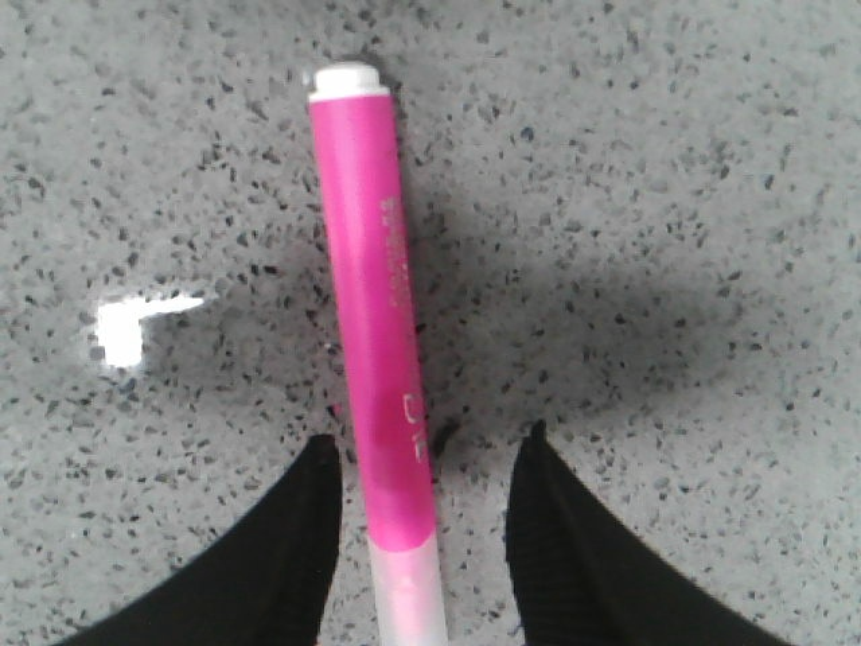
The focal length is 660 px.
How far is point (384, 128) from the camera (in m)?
0.125
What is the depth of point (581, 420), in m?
0.153
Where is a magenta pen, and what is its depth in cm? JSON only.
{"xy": [351, 106], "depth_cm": 12.1}
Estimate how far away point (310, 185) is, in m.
0.137
